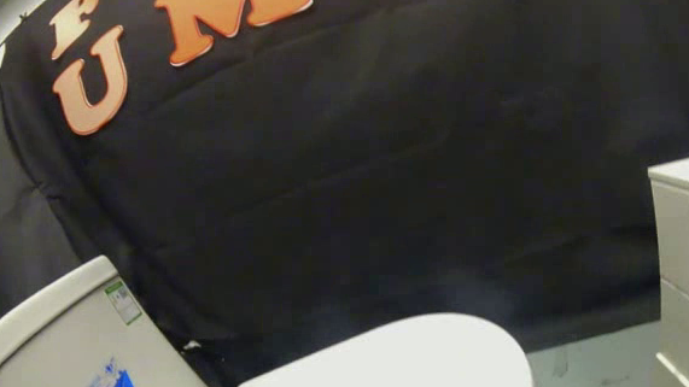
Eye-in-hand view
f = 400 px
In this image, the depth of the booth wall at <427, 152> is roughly 93.9 cm.
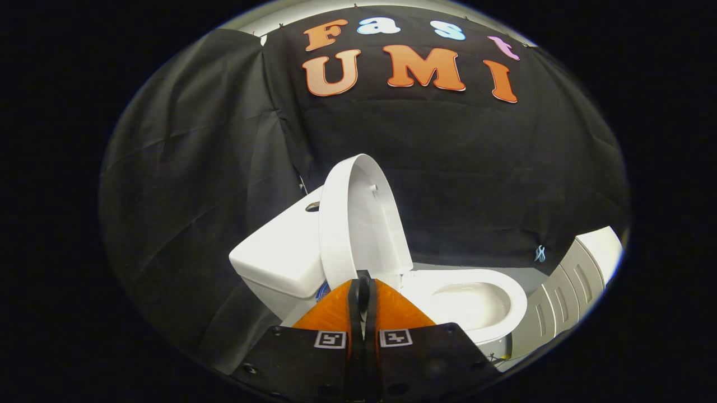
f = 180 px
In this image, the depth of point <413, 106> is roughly 75.2 cm.
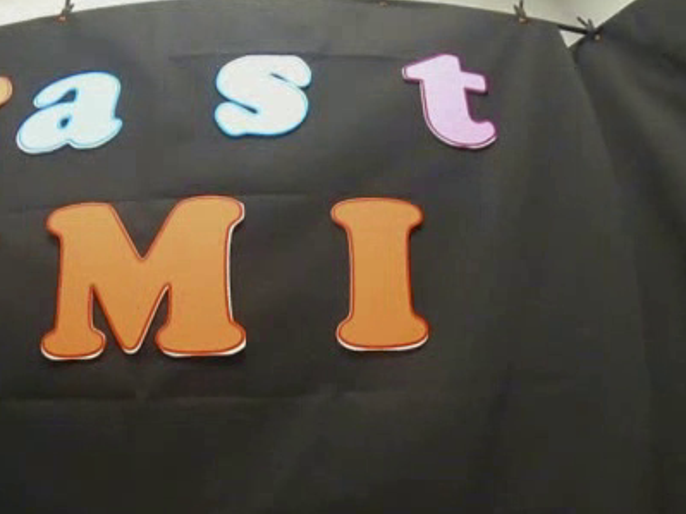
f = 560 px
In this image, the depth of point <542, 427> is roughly 100.3 cm.
